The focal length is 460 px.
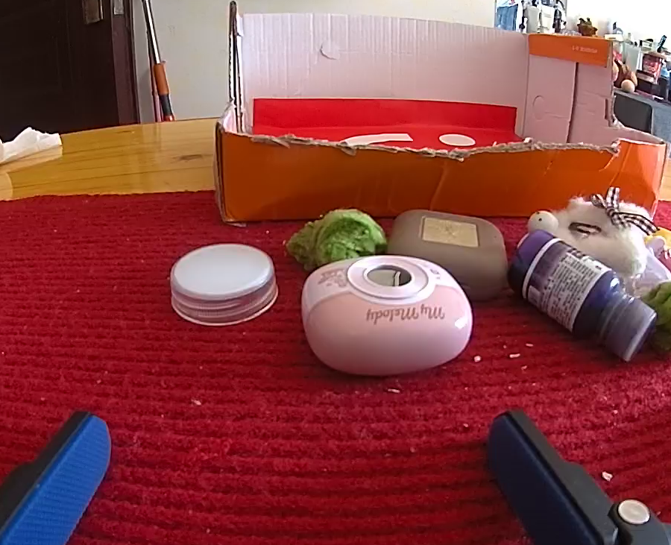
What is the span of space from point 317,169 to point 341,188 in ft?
0.05

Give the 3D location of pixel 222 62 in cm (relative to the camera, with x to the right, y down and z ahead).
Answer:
(-33.4, -64.7, 126.4)

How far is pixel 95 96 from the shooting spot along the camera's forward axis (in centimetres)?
92.2

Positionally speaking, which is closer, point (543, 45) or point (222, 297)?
point (222, 297)

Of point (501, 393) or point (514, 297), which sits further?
point (514, 297)

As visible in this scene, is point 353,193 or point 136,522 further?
point 353,193

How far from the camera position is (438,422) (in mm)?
117

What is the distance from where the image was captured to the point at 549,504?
0.07m

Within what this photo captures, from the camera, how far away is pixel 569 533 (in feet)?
0.21

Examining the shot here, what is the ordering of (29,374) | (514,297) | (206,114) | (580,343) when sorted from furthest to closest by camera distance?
1. (206,114)
2. (514,297)
3. (580,343)
4. (29,374)

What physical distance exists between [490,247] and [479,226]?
2.0cm

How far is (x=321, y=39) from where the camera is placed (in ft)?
1.19

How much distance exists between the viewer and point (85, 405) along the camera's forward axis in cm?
11.4

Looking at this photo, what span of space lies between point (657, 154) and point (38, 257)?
0.35m

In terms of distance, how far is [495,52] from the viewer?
0.38 m

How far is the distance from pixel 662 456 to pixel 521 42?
0.40 metres

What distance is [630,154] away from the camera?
0.21 m

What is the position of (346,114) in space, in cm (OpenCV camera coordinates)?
(1.1, -14.0, 39.0)

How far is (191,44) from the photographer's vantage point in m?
1.22

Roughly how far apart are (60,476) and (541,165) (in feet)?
0.74

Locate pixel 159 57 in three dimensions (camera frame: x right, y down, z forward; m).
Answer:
(-0.504, -0.641, 1.168)

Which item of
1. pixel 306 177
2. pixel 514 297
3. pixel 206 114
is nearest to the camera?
pixel 514 297

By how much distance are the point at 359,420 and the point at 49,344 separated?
0.356 ft
